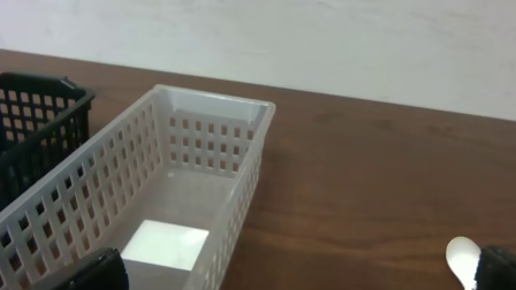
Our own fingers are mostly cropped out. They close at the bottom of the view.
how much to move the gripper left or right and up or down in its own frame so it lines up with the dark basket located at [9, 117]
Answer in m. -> Left: 0.285 metres, then down: 0.061 metres
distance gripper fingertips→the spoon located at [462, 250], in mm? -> About 299 millimetres
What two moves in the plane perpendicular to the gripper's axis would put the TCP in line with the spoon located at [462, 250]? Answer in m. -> Right: 0.154 metres, then down: 0.162 metres
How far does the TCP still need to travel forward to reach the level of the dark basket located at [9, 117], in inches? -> About 10.7 inches
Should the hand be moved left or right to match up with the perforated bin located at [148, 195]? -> Left
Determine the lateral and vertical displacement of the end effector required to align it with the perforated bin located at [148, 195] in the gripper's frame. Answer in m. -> Left: 0.143 metres, then down: 0.126 metres
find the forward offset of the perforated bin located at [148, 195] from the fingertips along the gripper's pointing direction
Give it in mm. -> About 234 millimetres
